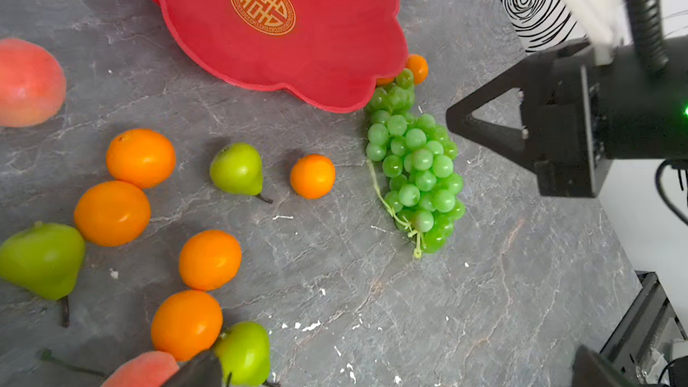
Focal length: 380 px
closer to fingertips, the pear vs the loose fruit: pear
